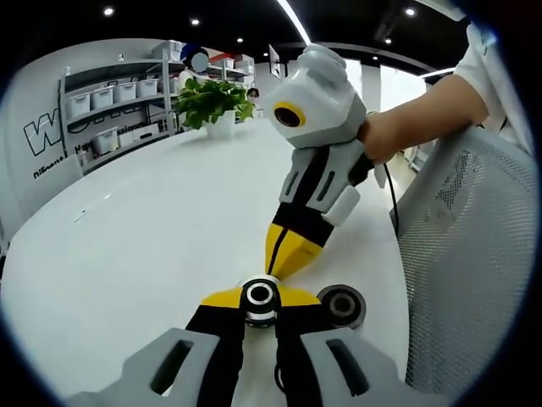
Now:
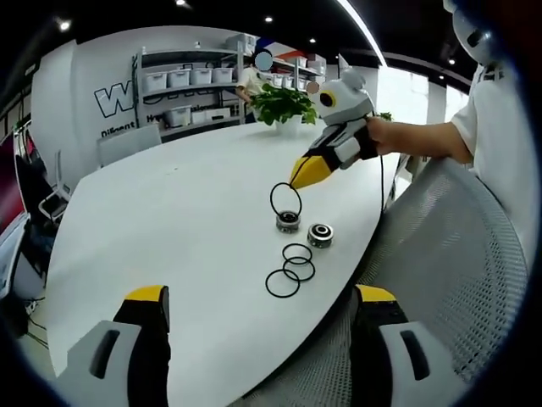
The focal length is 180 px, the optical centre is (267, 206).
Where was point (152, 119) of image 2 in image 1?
[80, 149]
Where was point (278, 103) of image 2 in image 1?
[205, 100]
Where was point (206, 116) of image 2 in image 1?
[134, 136]
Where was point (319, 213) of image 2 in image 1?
hidden
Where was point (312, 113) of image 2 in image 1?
[247, 104]
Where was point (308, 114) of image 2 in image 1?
[243, 106]
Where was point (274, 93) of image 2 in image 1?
[200, 90]
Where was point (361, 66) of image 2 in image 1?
[290, 60]
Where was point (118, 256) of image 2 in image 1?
out of view
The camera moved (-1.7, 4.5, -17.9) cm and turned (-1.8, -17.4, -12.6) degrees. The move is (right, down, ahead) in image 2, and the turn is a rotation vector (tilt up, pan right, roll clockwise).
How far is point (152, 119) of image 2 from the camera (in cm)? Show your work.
Match in image 1: (80, 149)
Lens distortion: too large to triangulate
Depth ≈ 196.6 cm
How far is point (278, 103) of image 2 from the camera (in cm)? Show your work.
Match in image 1: (205, 100)
Lens distortion: too large to triangulate
Depth ≈ 81.8 cm
